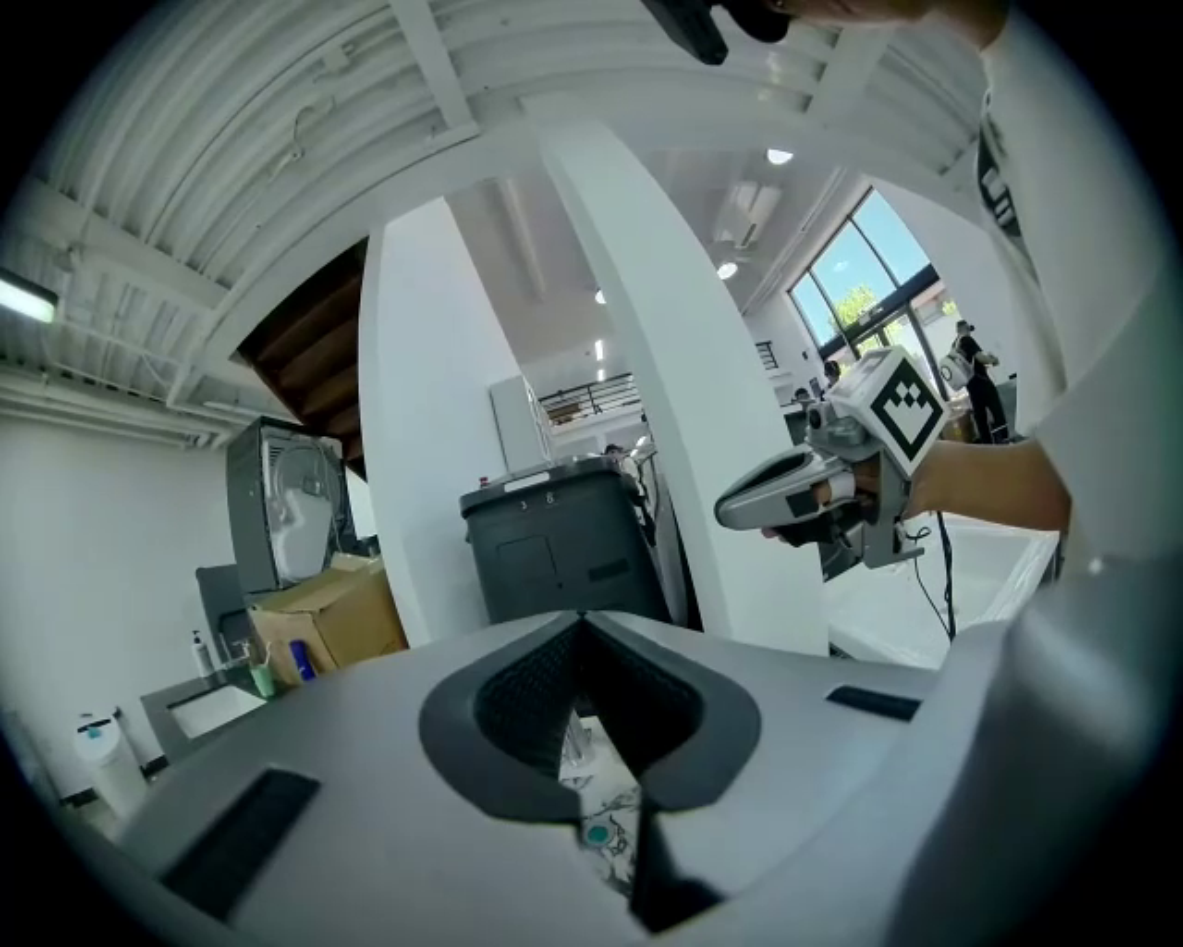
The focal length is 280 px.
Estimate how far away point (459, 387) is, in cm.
144.2
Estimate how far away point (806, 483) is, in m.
0.172
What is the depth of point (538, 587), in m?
0.764
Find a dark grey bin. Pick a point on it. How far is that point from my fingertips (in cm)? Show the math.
Where the fingertips would meet: at (606, 601), depth ≈ 11.0 cm
Dark grey bin: at (564, 546), depth ≈ 77.1 cm
Ahead = object depth − fingertip depth = 77.1 − 11.0 = 66.1 cm
Right of the fingertips ≈ -7.2 cm
Down from the fingertips ≈ 15.3 cm
Distance = √(ahead² + right² + down²) = √(66.1² + (-7.2)² + 15.3²) = 68.2 cm
